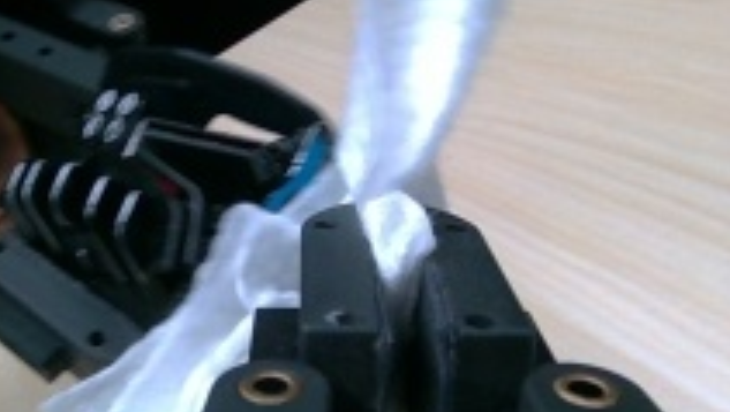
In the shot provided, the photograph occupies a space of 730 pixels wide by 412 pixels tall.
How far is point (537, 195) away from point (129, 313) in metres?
0.205

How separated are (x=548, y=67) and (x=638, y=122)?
2.90 inches

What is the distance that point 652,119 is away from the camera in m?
0.322

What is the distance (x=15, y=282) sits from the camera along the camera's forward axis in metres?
0.130

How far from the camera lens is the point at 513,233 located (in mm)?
296

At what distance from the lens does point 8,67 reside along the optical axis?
0.164 m

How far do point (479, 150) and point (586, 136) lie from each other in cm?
4.6

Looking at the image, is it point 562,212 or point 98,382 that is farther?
point 562,212

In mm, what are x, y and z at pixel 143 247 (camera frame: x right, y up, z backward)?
(-41, -8, -136)

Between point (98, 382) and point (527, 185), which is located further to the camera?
point (527, 185)

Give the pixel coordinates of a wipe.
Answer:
(406,57)

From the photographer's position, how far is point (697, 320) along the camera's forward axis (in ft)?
0.778

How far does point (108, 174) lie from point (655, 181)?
22.0 centimetres

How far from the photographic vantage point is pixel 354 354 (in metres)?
0.074

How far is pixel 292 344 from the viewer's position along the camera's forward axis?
0.085 m

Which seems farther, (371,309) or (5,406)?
(5,406)

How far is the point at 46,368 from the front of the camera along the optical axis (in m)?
0.130

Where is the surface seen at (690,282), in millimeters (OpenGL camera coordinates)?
(104, -24, -249)
